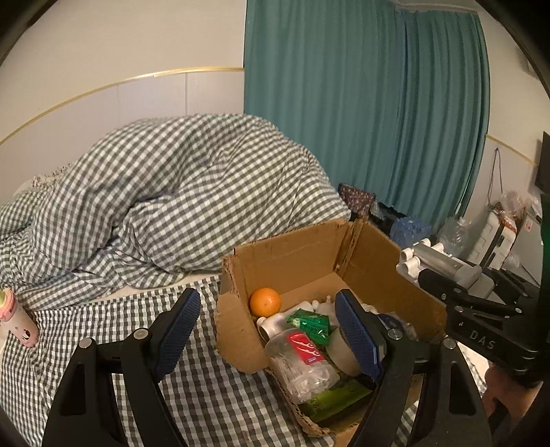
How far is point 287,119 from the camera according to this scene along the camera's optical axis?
127.3cm

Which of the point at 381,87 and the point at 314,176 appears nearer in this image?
the point at 314,176

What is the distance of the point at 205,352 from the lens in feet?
1.00

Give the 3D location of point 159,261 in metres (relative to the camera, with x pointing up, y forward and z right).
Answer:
(-0.053, 0.393, -0.219)

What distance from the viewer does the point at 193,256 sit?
393 millimetres

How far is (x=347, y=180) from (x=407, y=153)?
0.76 meters

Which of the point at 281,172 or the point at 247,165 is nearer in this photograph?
the point at 247,165

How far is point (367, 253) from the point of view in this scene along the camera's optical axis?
362 millimetres

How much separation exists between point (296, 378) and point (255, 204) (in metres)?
0.32

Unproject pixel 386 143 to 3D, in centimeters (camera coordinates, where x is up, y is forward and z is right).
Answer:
(89.7, 169.5, 116.9)

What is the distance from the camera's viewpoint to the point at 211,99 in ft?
3.21

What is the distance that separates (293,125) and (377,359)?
4.904 ft

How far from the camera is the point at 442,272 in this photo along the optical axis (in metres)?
0.14

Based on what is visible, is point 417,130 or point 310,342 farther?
point 417,130

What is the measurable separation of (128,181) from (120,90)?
3.141 ft

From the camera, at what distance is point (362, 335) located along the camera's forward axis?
77 mm

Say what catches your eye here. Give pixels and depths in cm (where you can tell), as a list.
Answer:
- cardboard box [385, 254]: 32.1 cm
- tape roll [340, 347]: 24.2 cm
- green packet [314, 325]: 27.1 cm
- stand [443, 263]: 14.5 cm
- pink bottle [17, 318]
- red label [306, 348]: 22.0 cm

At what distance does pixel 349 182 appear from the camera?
73.64 inches
